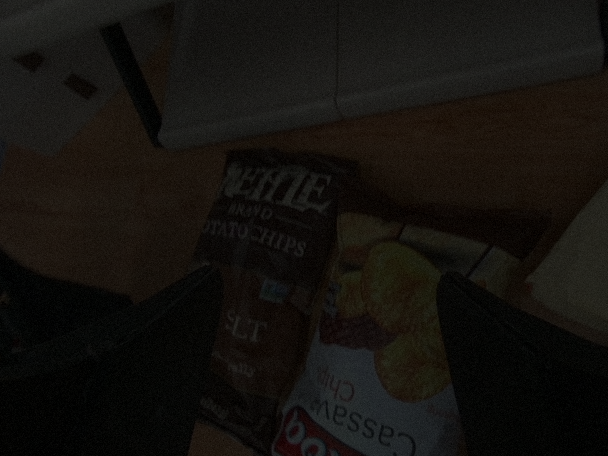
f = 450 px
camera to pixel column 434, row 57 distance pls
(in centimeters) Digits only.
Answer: 39.7
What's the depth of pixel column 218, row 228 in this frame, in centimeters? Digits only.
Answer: 44.2
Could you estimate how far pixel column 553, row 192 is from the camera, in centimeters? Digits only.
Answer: 35.2
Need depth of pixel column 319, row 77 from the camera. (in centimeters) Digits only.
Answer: 45.1
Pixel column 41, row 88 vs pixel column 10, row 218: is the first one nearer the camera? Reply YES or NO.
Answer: YES.
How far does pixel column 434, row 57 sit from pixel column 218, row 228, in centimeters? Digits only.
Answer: 25.8
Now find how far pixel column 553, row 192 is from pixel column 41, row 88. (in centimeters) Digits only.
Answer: 60.2
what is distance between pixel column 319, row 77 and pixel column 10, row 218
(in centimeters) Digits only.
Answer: 53.1
